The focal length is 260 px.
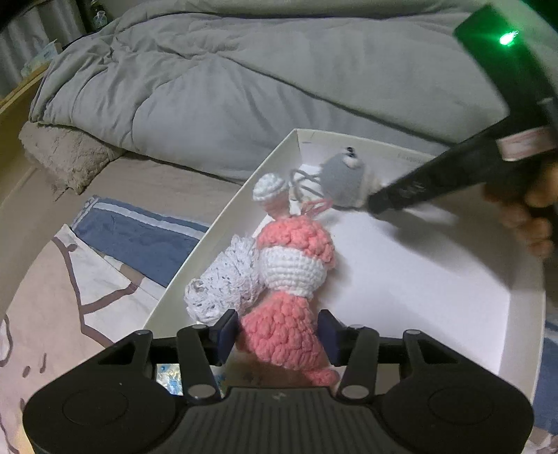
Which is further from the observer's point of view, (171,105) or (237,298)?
(171,105)

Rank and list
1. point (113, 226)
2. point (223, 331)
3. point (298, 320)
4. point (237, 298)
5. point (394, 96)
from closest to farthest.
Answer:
point (223, 331) → point (298, 320) → point (237, 298) → point (394, 96) → point (113, 226)

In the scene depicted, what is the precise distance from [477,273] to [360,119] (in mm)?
196

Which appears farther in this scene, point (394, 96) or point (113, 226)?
point (113, 226)

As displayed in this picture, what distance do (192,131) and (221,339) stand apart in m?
0.304

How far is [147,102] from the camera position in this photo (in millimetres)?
334

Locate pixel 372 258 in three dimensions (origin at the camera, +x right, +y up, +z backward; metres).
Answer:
(0.081, -0.003, -0.215)

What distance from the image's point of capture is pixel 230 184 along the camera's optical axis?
33.8 cm

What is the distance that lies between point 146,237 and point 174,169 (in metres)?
0.159

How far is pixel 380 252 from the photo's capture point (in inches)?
8.55

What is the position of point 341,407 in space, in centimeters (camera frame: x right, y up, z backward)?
(1.5, -3.7, -5.5)

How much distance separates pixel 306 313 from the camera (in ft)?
0.524

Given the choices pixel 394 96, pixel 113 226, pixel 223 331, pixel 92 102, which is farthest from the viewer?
pixel 92 102

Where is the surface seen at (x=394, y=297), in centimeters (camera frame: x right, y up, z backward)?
(9.3, -3.5, -19.3)

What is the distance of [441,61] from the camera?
180mm

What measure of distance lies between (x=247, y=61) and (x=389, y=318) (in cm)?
35.0

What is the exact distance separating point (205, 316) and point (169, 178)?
0.281 metres

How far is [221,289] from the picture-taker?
18.2 cm

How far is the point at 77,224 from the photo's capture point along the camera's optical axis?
0.329 metres

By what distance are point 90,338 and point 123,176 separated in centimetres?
32.8

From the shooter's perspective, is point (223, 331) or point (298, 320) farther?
point (298, 320)

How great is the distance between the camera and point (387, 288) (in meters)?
0.198

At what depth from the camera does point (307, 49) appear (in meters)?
0.242
